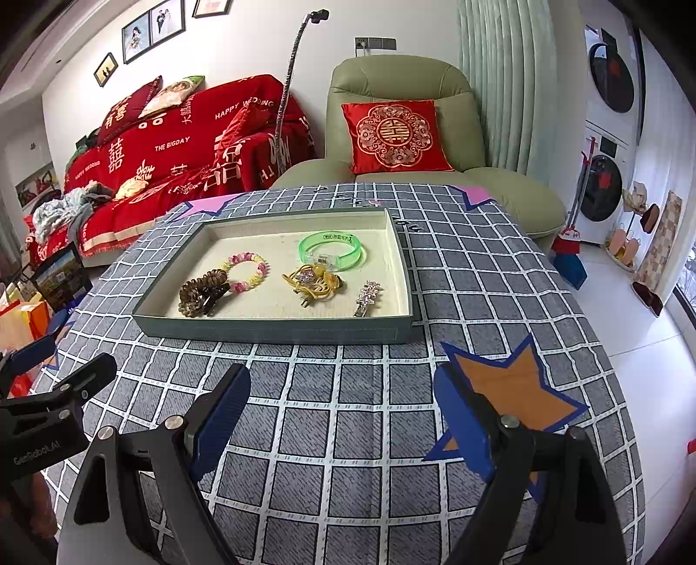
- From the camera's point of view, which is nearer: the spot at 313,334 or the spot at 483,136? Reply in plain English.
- the spot at 313,334
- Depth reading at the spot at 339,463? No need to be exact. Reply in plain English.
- Looks like 15 centimetres.
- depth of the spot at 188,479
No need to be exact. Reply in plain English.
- Its depth is about 5 centimetres.
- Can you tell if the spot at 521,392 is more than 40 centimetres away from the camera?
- No
